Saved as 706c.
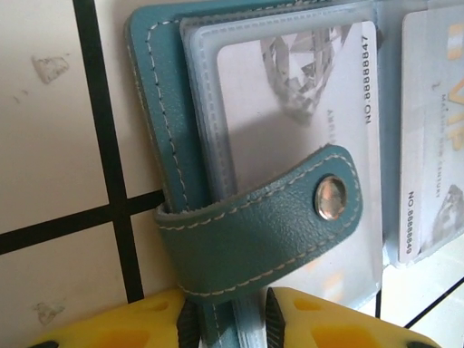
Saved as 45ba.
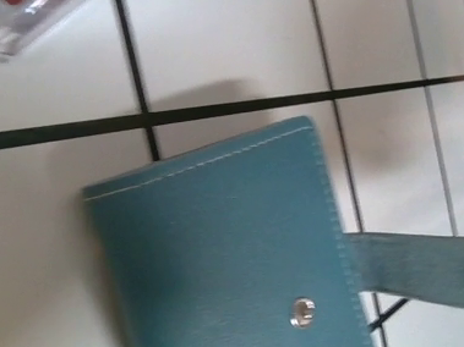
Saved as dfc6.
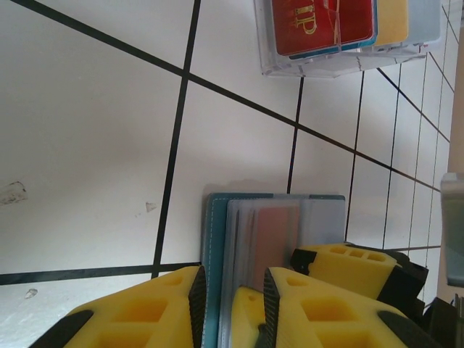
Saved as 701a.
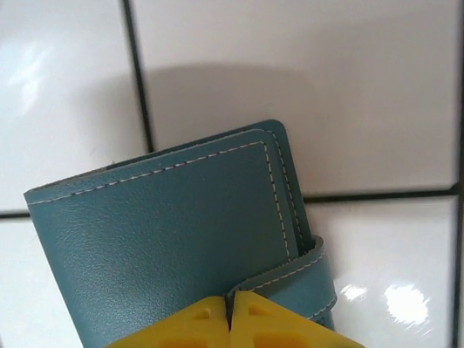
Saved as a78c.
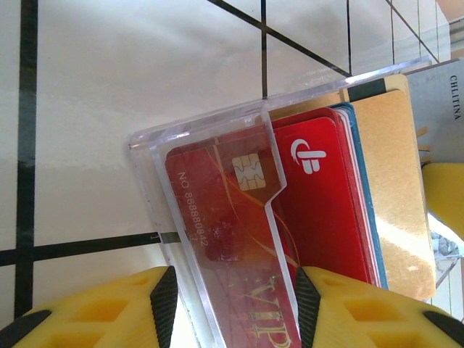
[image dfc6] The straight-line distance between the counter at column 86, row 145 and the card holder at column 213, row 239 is 3.2 in.
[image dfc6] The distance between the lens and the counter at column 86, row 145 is 4.7 in.
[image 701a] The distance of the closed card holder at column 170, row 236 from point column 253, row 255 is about 0.9 in.
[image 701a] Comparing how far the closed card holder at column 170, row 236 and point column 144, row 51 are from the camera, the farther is point column 144, row 51.
